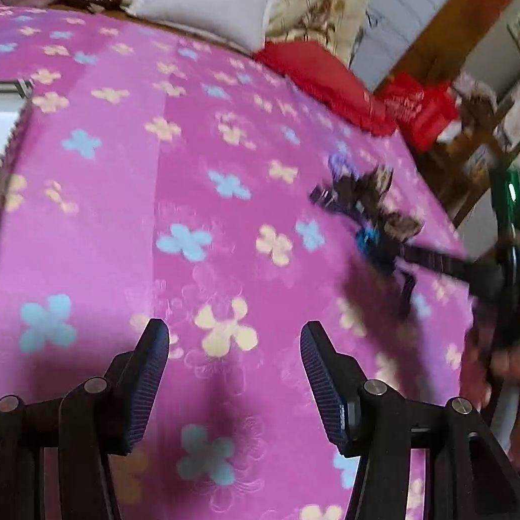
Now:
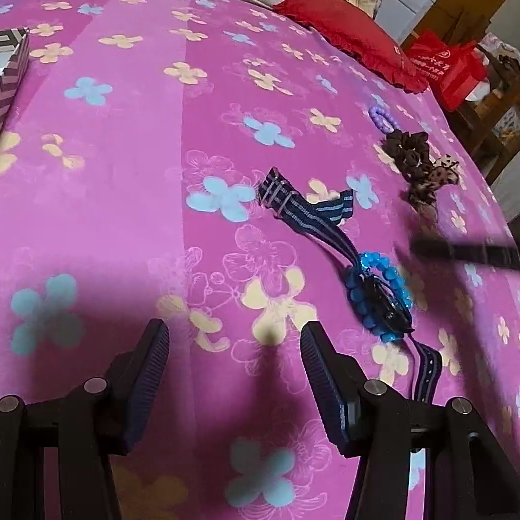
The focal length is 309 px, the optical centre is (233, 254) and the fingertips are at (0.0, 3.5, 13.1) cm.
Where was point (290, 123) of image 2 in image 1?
[250, 175]
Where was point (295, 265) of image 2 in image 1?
[240, 296]
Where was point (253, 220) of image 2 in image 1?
[209, 260]
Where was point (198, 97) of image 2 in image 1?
[172, 153]
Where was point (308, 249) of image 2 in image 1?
[253, 284]
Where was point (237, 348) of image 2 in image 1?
[189, 356]
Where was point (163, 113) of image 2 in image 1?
[142, 167]
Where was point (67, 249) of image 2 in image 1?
[64, 275]
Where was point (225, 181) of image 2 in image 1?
[188, 228]
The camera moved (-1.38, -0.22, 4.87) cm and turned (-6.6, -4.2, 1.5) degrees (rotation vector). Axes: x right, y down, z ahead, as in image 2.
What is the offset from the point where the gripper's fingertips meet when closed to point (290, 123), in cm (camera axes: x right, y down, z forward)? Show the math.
In image 1: (250, 175)
Lens distortion: too large to triangulate
Depth ≈ 26.1 cm
Right of the camera ≈ 5.3 cm
Down from the camera ≈ -12.0 cm
Offset = (right, down, depth) - fingertips = (5.3, -12.0, 26.1) - (0.0, 3.5, 13.1) = (5.3, -15.5, 13.0) cm
Between the fingers? no
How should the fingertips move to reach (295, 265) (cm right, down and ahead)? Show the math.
In image 1: (240, 296)
Lens distortion: small
With the camera's turn undone = (240, 296) rotated by (6.6, 4.2, -1.5) degrees = (263, 260)
Disparity in x = 263 - 295 = -32 px
Pixels from centre = 263 - 233 = 30 px
Depth = (focal length · move right - pixels from centre · move ahead) / disparity = (309 · (-1.38) - 30 · 4.87) / (-32) = (-426.42 - 146.1) / (-32) = -572.52 / (-32) = 17.9 cm
Right of the camera = (x - centre x) · depth / focal length = (295 - 233) · 17.9 / 309 = 3.6 cm
Down from the camera = (y - centre y) · depth / focal length = (265 - 254) · 17.9 / 309 = 0.6 cm
Offset = (right, down, depth) - fingertips = (3.6, 0.6, 17.9) - (0.0, 3.5, 13.1) = (3.6, -2.9, 4.8) cm
Between the fingers? no
